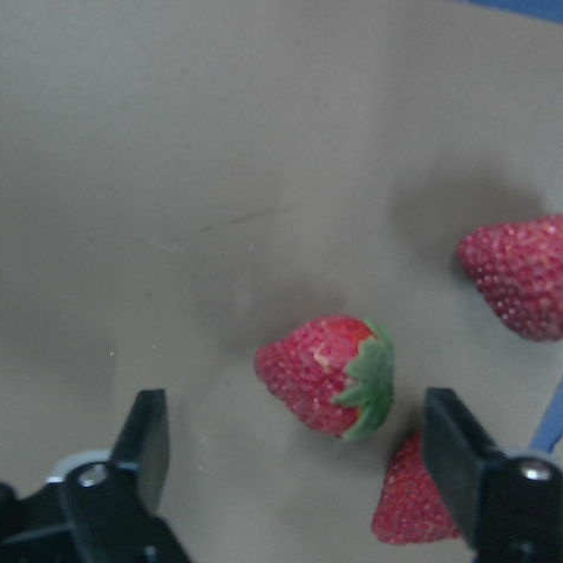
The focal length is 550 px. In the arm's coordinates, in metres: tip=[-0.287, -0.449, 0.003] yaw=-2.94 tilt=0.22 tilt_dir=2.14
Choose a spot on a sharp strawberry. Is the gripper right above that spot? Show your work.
Sharp strawberry: at (412, 515)
Where the gripper would land: (292, 403)
Offset right in the image: about 0.030 m
Offset up in the image: about -0.022 m
Image right, in the arm's axes = (cos(yaw), sin(yaw)) = (cos(-2.94), sin(-2.94)) = (-0.980, -0.200)
Image up, in the arm's axes = (-sin(yaw), cos(yaw)) = (0.200, -0.980)
Move = offset right * image right + offset up * image up = 0.030 * (-0.980, -0.200) + (-0.022) * (0.200, -0.980) = (-0.034, 0.016) m
Goal = tip + move = (-0.287, -0.449) + (-0.034, 0.016) = (-0.321, -0.433) m
Distance to move = sqrt((-0.034)^2 + 0.016^2) = 0.038 m
Lined up (within 0.02 m)? 0.038 >= 0.02, so no
